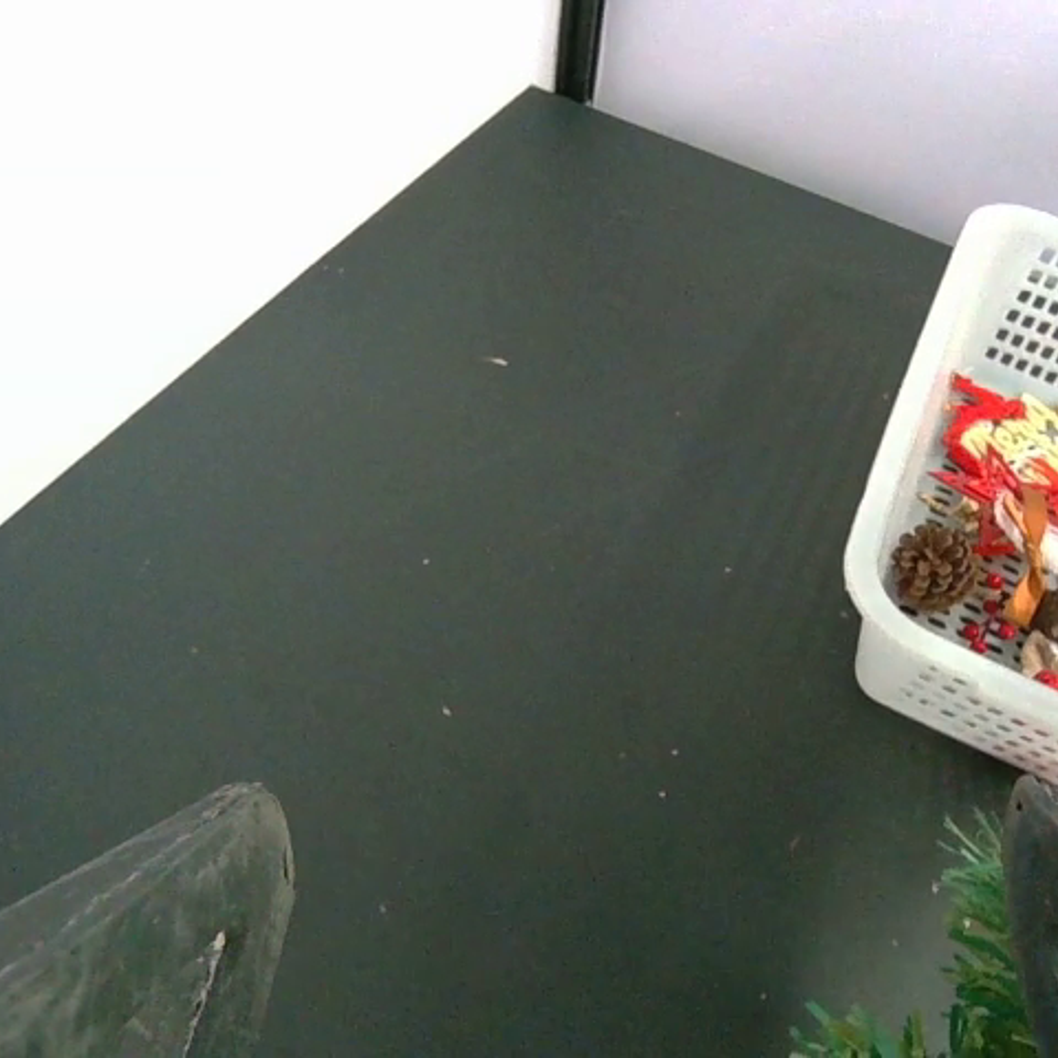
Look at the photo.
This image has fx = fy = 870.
Operator: Let me know the depth of the pine cone near <935, 563>. [millimetres]
Robot: about 432 mm
Operator: Tell me if the pine cone near <935, 563> is wider than 61 mm. (Y/N)
Robot: N
